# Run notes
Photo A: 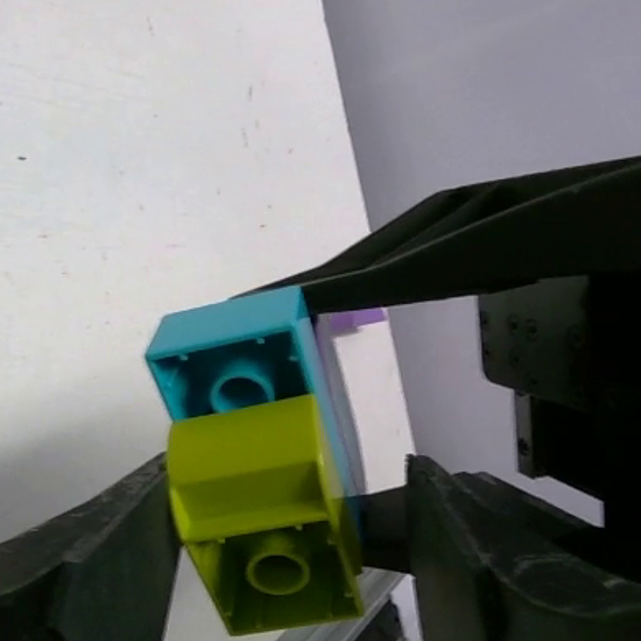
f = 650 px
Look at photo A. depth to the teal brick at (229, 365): 5.4 inches
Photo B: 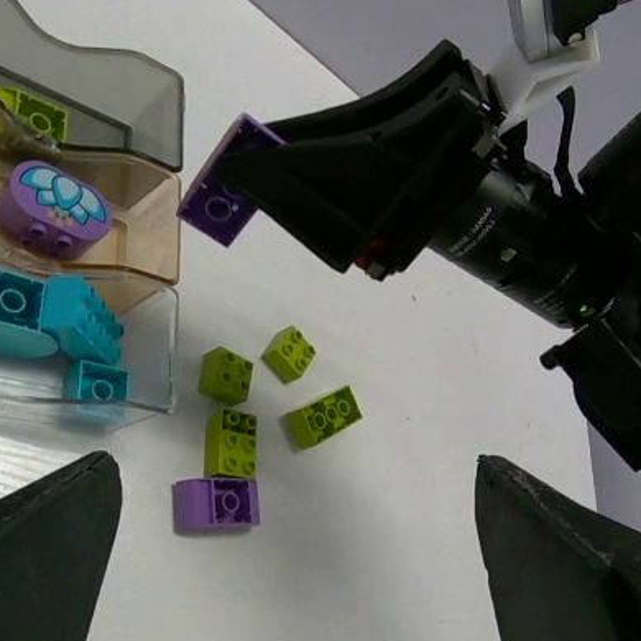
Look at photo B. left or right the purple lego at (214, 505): Left
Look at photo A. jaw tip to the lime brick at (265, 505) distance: 0.8 inches
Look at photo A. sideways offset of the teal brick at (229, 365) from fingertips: Left 0.5 inches
